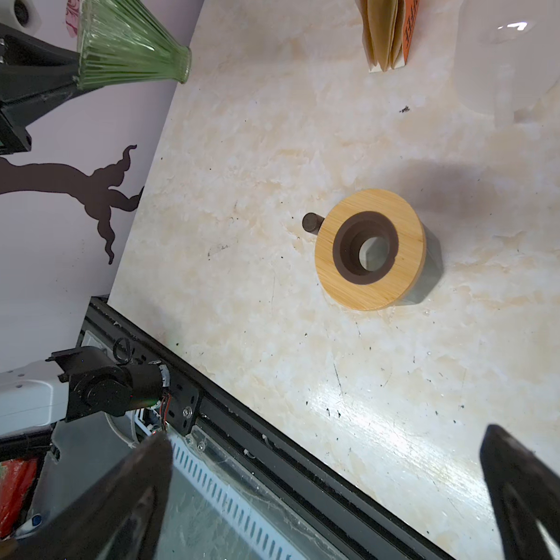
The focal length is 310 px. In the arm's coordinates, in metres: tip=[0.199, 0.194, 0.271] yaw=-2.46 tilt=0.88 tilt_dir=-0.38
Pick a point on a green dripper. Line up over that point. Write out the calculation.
Green dripper: at (128, 49)
Going straight down, the gripper lands at: (455, 384)
Error right in the image ≈ -0.192 m
Error up in the image ≈ 0.259 m
Image right, in the arm's axes = (cos(yaw), sin(yaw)) = (cos(-2.46), sin(-2.46)) = (-0.777, -0.630)
Image up, in the arm's axes = (-sin(yaw), cos(yaw)) = (0.630, -0.777)
Move = error right * image right + error up * image up = -0.192 * (-0.777, -0.630) + 0.259 * (0.630, -0.777) = (0.312, -0.080) m
New position = tip + move = (0.199, 0.194) + (0.312, -0.080) = (0.511, 0.114) m
Distance to move = sqrt(0.312^2 + (-0.080)^2) = 0.322 m
Lined up already (within 0.02 m)? 0.322 >= 0.02, so no
